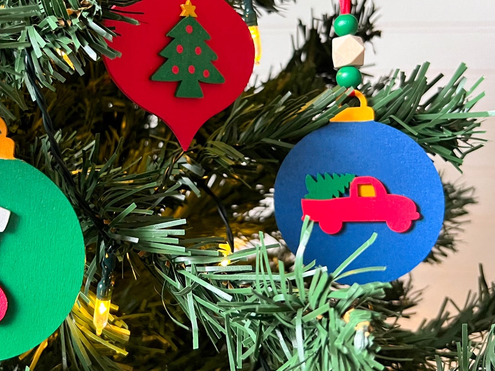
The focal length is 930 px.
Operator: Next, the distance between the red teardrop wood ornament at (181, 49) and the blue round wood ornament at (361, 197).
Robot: ~4 in.
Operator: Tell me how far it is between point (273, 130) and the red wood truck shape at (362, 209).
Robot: ~2 in.
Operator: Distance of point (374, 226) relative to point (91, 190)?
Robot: ~6 in.
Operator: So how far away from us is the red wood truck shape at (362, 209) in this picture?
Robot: ~17 in.
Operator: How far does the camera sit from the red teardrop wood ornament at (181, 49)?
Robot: ~16 in.
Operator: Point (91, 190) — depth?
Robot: ~15 in.
